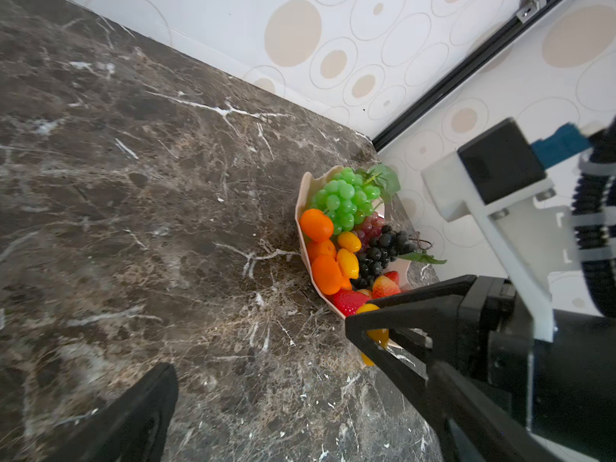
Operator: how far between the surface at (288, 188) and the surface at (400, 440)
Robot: 360 mm
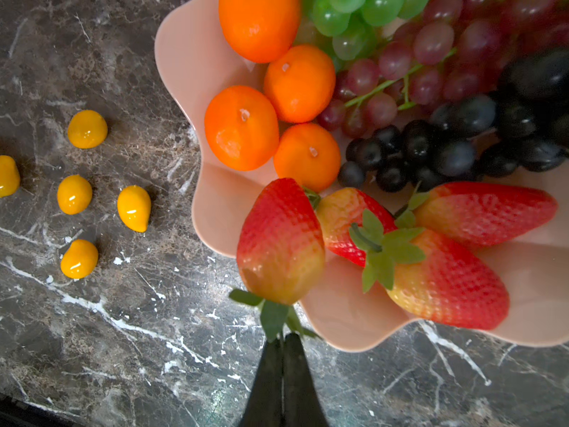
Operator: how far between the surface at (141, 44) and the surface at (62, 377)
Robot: 369 mm
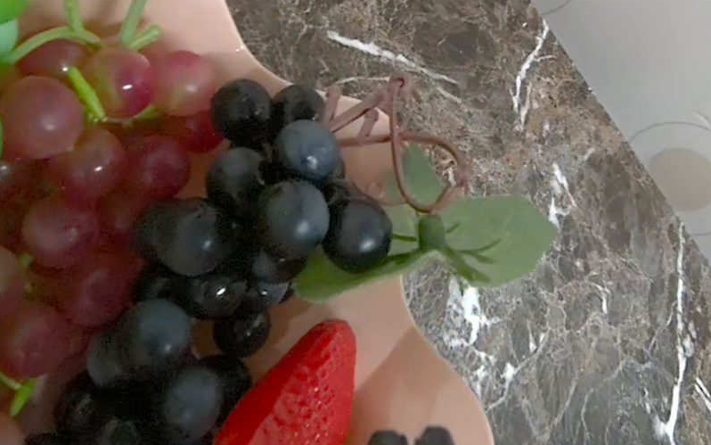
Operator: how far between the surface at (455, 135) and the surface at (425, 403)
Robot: 159 mm
